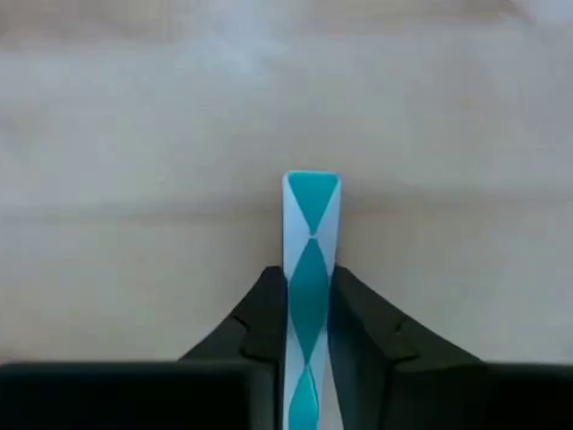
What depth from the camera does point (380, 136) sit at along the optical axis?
0.343ft

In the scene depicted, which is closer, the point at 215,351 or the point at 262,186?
the point at 215,351

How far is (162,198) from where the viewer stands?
107 mm

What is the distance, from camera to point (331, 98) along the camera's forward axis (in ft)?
0.337

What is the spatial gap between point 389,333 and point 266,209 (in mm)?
51

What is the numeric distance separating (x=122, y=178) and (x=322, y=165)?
56 millimetres

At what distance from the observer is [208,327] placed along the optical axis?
0.115 m

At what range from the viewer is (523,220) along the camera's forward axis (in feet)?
0.357

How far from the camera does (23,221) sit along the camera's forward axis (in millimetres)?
109

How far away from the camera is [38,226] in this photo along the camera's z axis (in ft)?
0.357

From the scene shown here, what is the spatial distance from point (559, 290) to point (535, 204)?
0.027 m

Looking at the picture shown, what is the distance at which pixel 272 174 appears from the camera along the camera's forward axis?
10.6 centimetres

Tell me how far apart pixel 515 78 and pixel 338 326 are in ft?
0.257

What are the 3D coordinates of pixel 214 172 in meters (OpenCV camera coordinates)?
(-0.020, -0.012, 0.106)

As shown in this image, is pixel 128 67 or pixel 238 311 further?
pixel 128 67

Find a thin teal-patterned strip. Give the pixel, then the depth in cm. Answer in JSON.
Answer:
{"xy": [310, 275], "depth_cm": 10.0}

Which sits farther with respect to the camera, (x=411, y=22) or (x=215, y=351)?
(x=411, y=22)

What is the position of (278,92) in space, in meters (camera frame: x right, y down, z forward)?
(-0.002, -0.032, 0.102)
